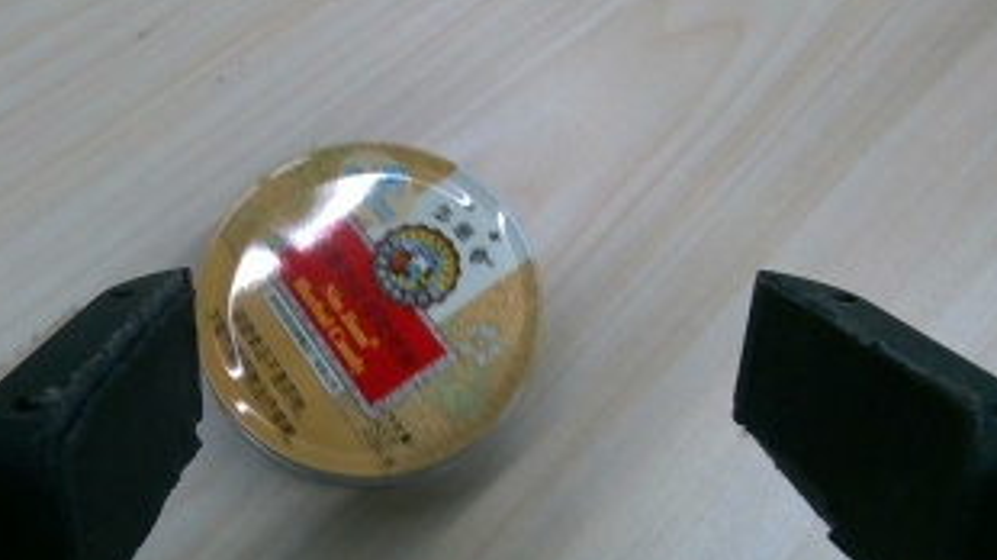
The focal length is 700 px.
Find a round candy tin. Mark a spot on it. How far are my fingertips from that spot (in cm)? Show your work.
Where the fingertips would meet: pixel (468, 310), depth ≈ 11.4 cm
Round candy tin: pixel (368, 294), depth ≈ 13.9 cm
Ahead = object depth - fingertip depth = 13.9 - 11.4 = 2.5 cm
Right of the fingertips ≈ -1.8 cm
Down from the fingertips ≈ -0.2 cm
Distance = √(ahead² + right² + down²) = √(2.5² + (-1.8)² + (-0.2)²) = 3.1 cm
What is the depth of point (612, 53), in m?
0.190
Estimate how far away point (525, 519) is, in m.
0.148
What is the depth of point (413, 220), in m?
0.145
